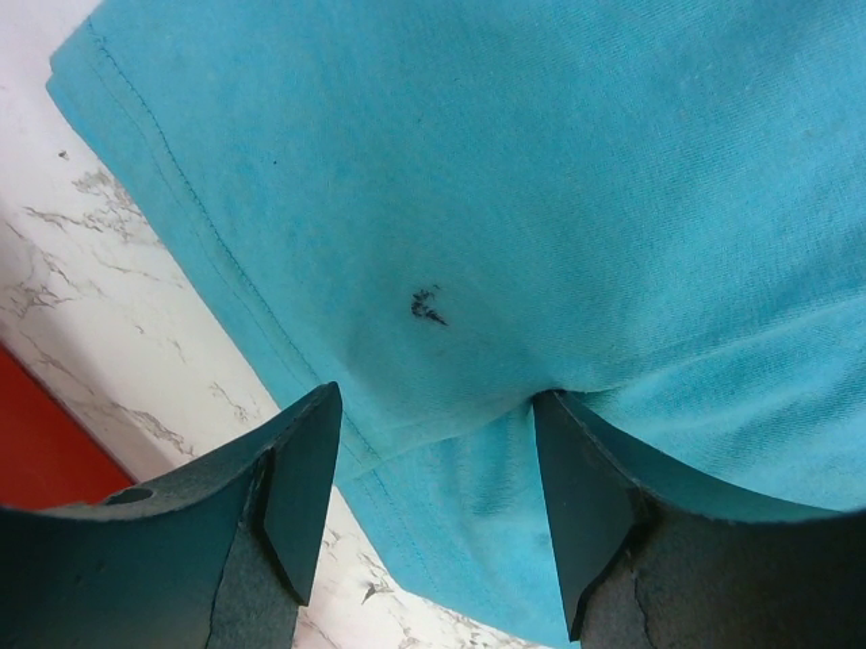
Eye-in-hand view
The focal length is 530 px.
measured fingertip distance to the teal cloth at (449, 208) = 2.0 in
